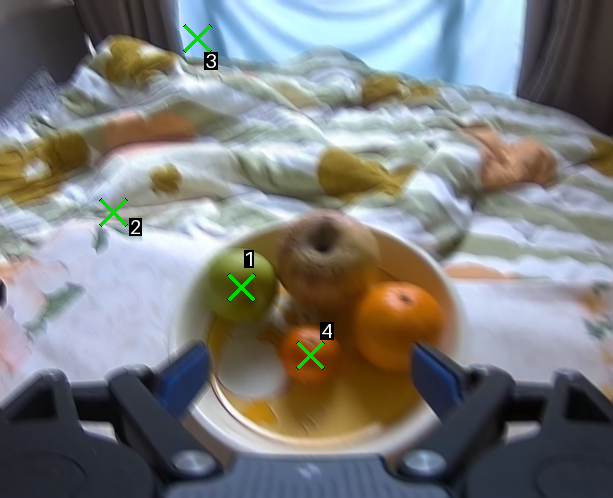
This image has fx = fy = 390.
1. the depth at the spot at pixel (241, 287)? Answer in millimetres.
Maybe 258 millimeters.
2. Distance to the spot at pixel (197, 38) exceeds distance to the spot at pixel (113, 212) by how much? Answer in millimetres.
My estimate is 705 millimeters.
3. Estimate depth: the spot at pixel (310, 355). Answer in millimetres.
I'd estimate 230 millimeters.
